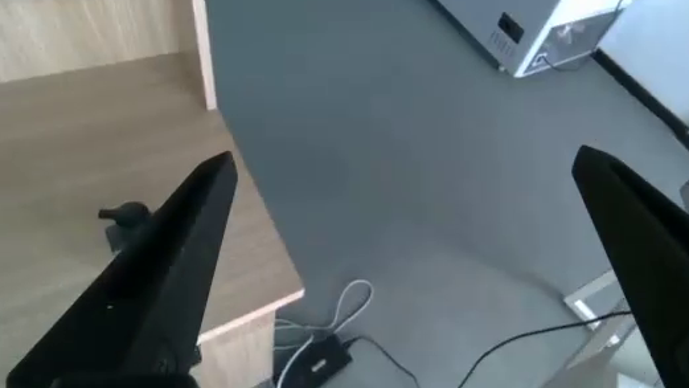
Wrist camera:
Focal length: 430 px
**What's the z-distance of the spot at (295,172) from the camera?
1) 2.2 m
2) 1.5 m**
2)

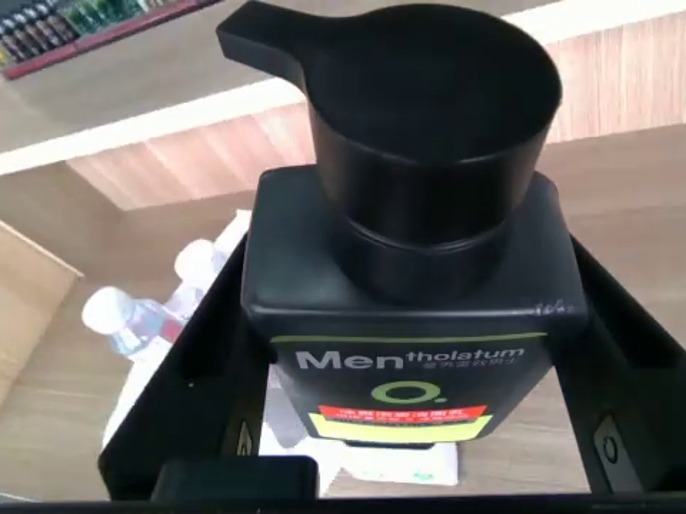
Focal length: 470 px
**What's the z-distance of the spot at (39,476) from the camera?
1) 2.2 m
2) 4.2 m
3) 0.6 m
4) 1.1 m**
3)

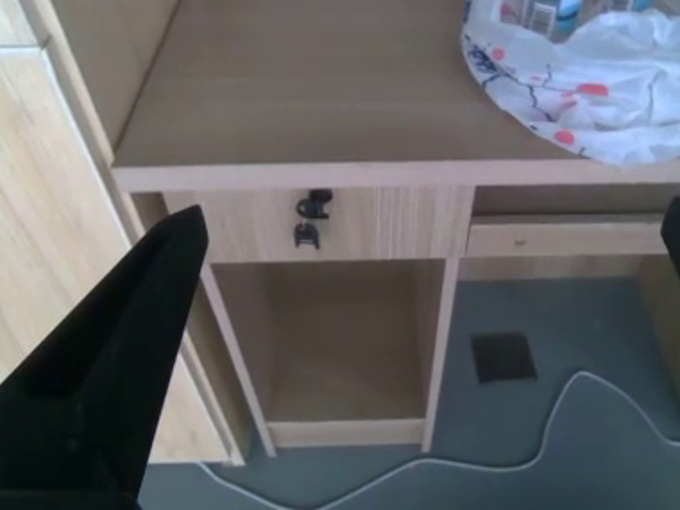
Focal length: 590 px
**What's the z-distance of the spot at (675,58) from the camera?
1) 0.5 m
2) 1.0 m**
1)

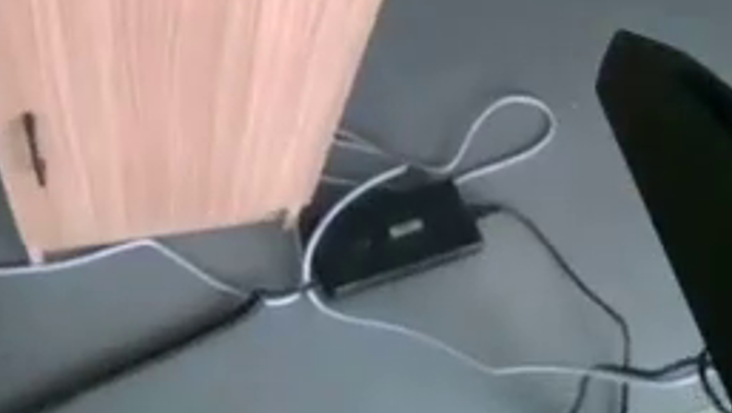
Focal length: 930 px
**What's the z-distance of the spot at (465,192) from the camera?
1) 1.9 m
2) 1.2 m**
2)

